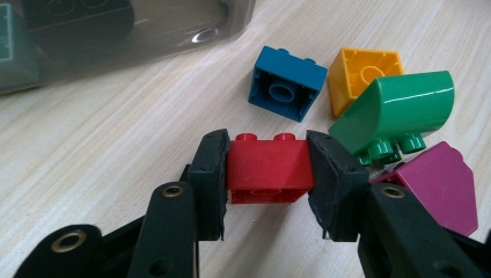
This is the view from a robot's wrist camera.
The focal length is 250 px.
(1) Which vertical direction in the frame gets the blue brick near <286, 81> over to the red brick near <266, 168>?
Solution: down
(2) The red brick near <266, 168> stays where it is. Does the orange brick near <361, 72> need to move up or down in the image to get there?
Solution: down
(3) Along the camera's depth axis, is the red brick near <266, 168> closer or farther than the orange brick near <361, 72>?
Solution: closer
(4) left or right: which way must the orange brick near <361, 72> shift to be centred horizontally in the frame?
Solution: left
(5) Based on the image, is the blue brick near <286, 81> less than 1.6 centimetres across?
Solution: no
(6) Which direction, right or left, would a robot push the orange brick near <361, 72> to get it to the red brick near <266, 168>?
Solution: left
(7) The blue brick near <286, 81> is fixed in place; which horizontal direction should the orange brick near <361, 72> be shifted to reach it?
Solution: left
